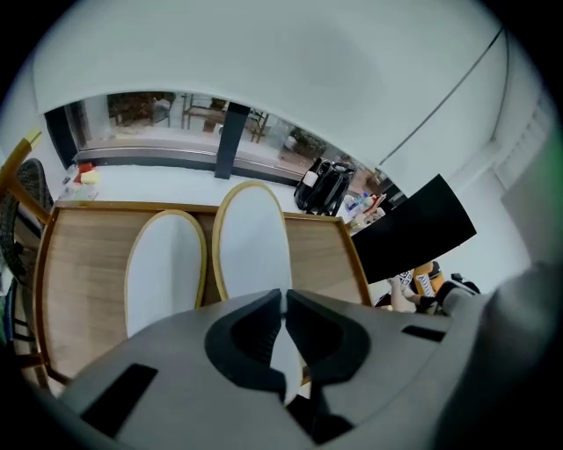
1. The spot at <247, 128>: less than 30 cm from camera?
No
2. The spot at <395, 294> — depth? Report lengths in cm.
About 66.3 cm
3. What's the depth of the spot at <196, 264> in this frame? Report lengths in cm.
About 15.8 cm
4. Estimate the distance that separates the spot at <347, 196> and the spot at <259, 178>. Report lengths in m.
About 0.793 m
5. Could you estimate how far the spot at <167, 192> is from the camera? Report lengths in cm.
About 44.6 cm
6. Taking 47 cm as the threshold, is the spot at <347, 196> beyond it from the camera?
Yes
